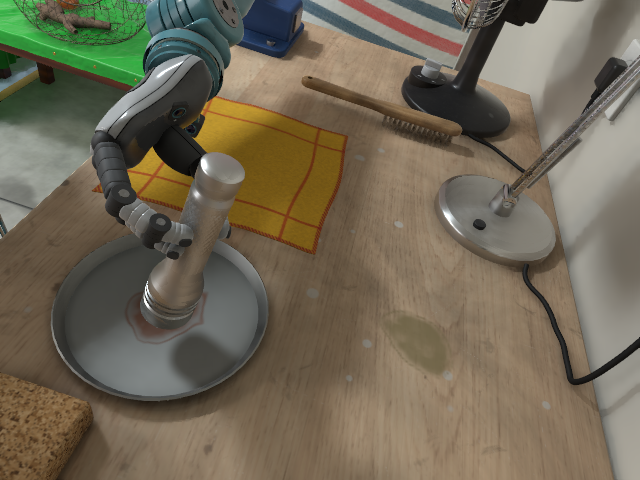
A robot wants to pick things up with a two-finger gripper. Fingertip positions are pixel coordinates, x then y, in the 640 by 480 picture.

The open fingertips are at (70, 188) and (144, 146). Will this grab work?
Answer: No

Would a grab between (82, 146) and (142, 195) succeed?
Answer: No

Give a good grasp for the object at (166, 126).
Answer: [[122, 79], [208, 124]]

